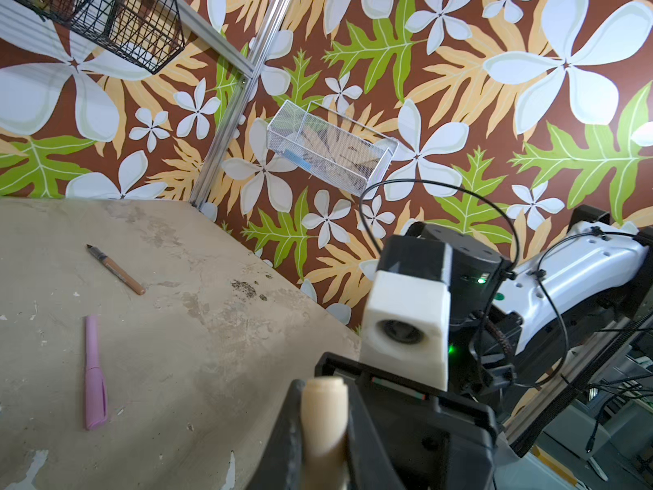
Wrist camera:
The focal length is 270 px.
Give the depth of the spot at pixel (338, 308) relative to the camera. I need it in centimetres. 77.2
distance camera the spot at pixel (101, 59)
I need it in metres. 0.462
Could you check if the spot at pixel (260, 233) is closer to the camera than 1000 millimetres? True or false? True.
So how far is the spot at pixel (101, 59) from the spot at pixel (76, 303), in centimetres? 39.4
